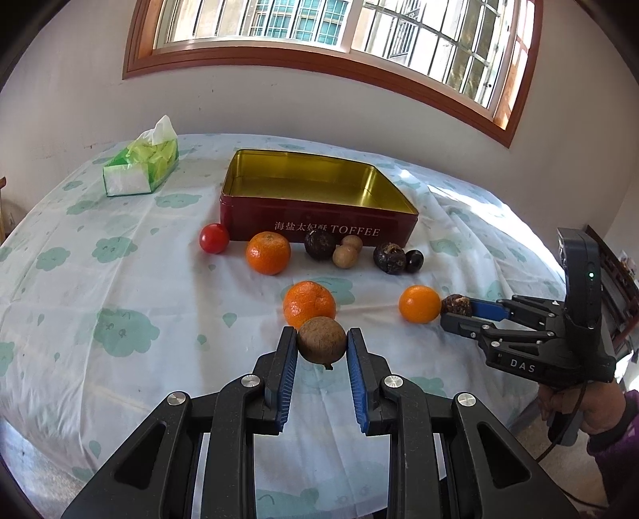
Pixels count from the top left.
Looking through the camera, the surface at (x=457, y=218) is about 43 cm away.
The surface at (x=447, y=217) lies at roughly 41 cm from the camera.
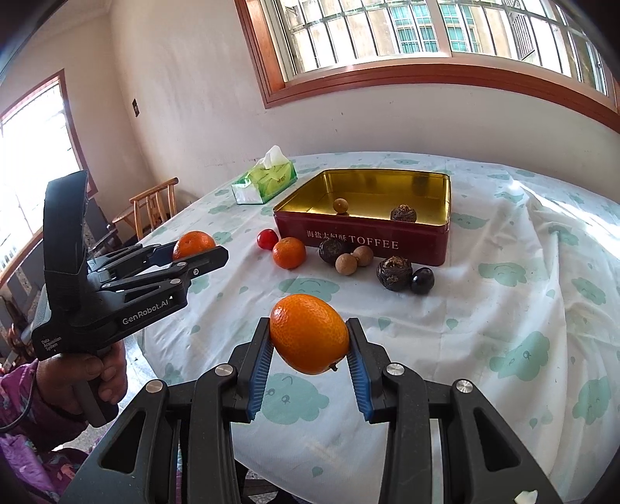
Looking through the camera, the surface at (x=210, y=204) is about 60 cm away.
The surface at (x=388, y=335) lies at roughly 19 cm from the camera.
